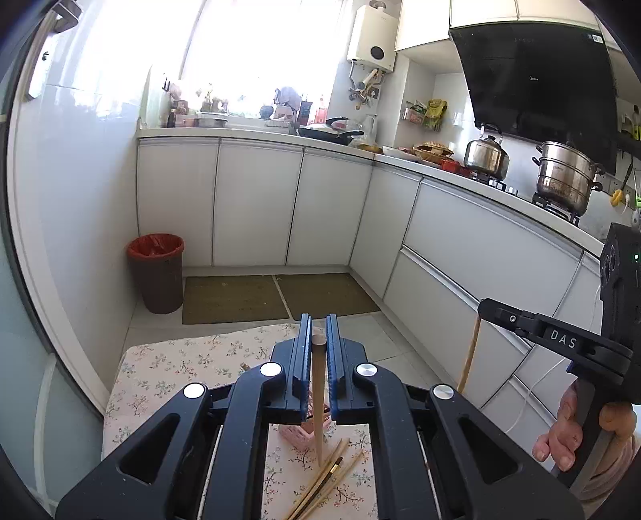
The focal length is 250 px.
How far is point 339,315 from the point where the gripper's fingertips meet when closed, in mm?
1079

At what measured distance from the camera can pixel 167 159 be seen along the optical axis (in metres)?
0.86

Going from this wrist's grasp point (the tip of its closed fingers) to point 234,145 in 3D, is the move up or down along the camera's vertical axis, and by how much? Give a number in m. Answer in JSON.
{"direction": "up", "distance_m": 0.544}

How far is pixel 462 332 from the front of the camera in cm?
75.5

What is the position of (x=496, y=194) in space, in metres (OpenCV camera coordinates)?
(0.544, -0.210, 0.604)

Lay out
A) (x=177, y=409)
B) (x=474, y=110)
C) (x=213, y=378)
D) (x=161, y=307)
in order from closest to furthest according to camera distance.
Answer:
1. (x=177, y=409)
2. (x=213, y=378)
3. (x=161, y=307)
4. (x=474, y=110)

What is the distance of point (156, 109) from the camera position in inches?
33.67

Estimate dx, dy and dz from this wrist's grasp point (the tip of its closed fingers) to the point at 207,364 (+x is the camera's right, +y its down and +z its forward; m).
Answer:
(-0.258, 0.199, 0.356)

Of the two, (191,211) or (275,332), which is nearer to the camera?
(275,332)

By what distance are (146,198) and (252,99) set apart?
977 mm

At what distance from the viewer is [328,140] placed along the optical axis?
1203mm

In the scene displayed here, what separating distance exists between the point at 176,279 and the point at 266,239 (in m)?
0.50

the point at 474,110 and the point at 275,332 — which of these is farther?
the point at 474,110

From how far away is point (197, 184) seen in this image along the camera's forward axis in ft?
3.17

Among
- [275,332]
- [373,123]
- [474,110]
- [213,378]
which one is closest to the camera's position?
[213,378]

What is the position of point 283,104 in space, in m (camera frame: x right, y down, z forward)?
(-0.238, -1.001, 1.325)

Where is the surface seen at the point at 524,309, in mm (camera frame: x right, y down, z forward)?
(603, 141, 536)

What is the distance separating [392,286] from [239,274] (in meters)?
0.80

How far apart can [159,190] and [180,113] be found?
2.194 ft

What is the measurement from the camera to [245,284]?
1249 millimetres

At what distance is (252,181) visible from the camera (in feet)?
3.48

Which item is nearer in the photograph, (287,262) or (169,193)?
(169,193)

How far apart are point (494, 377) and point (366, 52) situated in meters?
1.93

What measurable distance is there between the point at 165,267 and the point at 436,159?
143.6 centimetres

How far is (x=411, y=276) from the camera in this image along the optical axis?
101.6 cm

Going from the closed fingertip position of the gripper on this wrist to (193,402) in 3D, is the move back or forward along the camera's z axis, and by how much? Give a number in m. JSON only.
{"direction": "back", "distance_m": 0.081}

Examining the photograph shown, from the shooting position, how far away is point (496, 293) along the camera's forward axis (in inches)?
25.11
